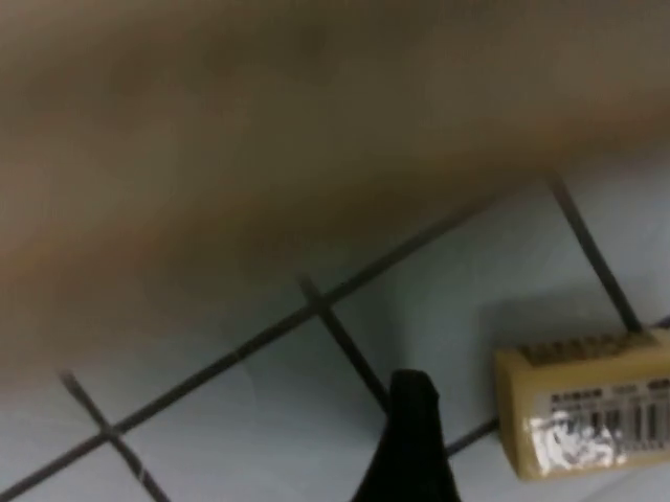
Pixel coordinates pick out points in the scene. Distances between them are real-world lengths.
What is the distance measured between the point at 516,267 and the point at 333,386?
0.042 m

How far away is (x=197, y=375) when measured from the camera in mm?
123

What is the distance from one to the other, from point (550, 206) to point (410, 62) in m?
0.037

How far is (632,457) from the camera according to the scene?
0.111 meters

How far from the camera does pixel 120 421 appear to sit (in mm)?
124

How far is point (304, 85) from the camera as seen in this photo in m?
0.111

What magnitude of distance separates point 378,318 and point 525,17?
6.0 centimetres

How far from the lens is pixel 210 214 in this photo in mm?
116

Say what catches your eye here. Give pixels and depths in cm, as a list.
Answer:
- eraser (585, 403): 10.8 cm

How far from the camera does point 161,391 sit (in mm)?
123

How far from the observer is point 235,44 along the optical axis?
0.109 metres

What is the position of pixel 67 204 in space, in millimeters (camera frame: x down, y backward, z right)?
(-11, -114, -47)

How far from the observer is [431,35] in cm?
11.1

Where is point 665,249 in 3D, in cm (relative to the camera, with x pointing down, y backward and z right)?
(-0.3, -12.2, 6.3)

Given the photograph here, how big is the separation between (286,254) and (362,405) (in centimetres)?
3.4
